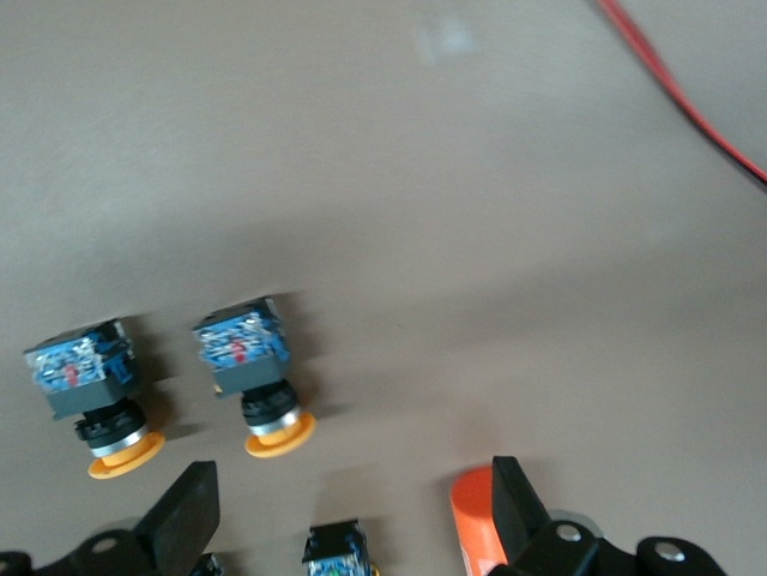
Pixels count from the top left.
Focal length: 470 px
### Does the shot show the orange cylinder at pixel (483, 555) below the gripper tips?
Yes.

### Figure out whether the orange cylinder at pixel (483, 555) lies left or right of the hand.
Relative to my fingers, the orange cylinder at pixel (483, 555) is on my right.

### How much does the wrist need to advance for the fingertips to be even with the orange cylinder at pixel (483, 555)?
The orange cylinder at pixel (483, 555) lies ahead of the gripper tips, along the gripper axis, by 0.079 m.

